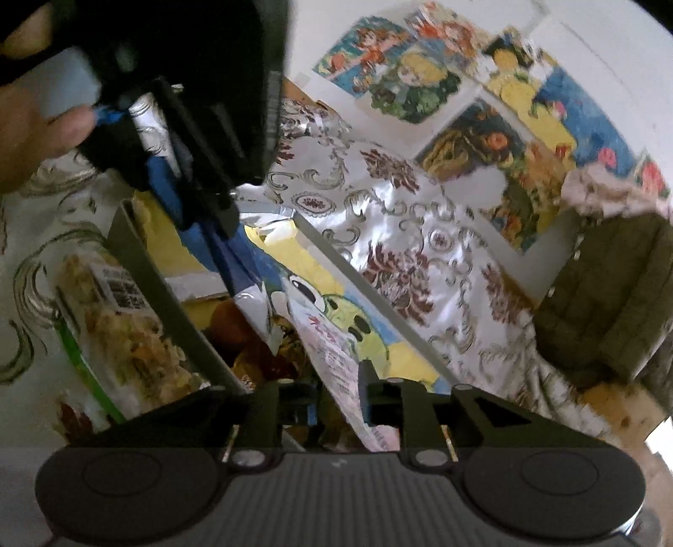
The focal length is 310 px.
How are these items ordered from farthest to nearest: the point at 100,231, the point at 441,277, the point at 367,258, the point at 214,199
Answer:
the point at 441,277, the point at 367,258, the point at 100,231, the point at 214,199

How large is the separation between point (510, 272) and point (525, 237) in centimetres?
14.9

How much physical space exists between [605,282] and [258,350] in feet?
2.884

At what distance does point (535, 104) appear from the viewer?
85.1 centimetres

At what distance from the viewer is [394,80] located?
970 mm

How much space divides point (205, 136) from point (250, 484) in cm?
10.3

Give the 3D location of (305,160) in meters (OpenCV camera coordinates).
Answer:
(-0.067, -0.252, 0.558)

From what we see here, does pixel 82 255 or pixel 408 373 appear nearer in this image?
pixel 82 255

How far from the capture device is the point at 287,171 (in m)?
0.521

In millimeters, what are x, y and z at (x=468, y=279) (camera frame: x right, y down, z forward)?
(271, -26, 623)

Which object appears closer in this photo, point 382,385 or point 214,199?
point 382,385

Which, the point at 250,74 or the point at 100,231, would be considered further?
the point at 100,231

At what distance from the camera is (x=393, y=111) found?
3.300 ft

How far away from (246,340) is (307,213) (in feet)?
0.996

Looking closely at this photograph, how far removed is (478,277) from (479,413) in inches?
24.97

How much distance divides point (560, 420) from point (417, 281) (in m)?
0.401

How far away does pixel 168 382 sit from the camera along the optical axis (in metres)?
0.108

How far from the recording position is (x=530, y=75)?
0.819 metres

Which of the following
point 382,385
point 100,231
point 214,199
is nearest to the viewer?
point 382,385

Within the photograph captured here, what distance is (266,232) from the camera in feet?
1.119

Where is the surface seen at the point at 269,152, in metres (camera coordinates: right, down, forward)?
(-0.024, -0.047, 0.096)

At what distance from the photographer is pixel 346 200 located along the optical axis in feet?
1.722

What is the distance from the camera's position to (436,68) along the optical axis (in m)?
0.916
